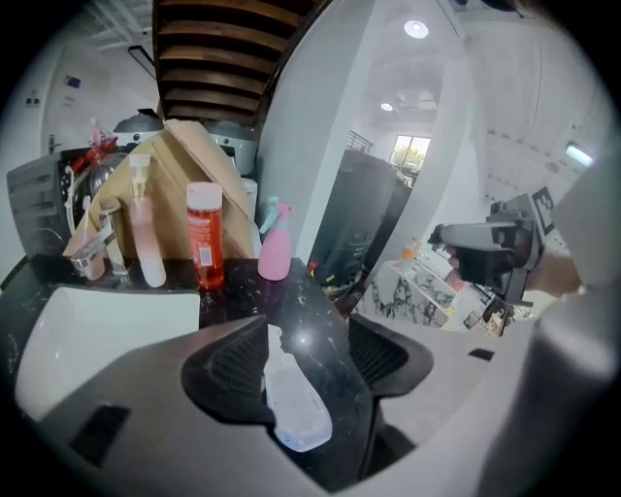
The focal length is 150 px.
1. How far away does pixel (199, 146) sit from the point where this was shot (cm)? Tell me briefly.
Measured from the camera, pixel (199, 146) is 22.3 cm away.
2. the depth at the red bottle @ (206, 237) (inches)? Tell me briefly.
The distance between the lens and the red bottle @ (206, 237) is 8.6 in.
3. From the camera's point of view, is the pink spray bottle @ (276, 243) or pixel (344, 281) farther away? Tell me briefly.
Of the two, pixel (344, 281) and the pink spray bottle @ (276, 243), the farther is pixel (344, 281).
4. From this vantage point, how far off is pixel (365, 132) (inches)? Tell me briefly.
From the viewpoint of this photo, pixel (365, 132) is 86.0 in away.
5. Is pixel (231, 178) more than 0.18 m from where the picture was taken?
yes
